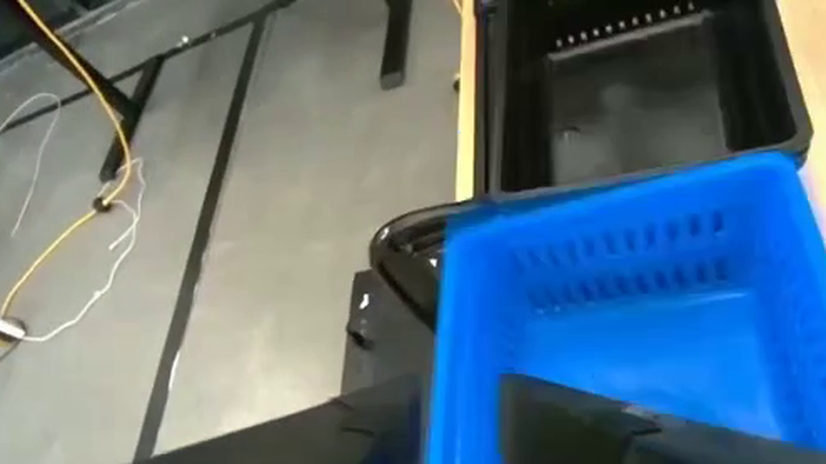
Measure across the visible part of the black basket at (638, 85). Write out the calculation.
Real size ≈ 13.5 cm
Opposite edges: (481, 95), (801, 95)
Apparent size = 801 - 481 = 320 px
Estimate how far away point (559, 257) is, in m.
0.219
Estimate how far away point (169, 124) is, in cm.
200.0
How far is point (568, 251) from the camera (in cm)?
21.6
